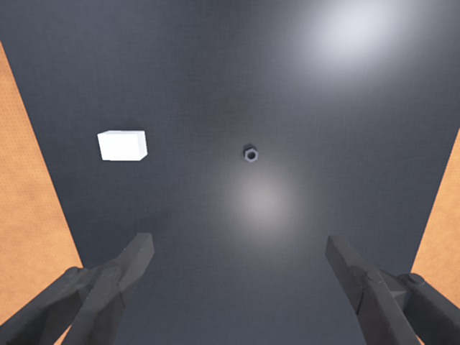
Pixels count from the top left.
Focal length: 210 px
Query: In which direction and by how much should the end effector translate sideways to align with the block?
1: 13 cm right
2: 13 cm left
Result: 2
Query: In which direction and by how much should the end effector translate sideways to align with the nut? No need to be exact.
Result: 2 cm right
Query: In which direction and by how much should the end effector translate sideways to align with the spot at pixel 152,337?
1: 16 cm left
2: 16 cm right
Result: 1
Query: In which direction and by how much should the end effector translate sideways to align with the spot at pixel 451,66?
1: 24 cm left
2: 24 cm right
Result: 2
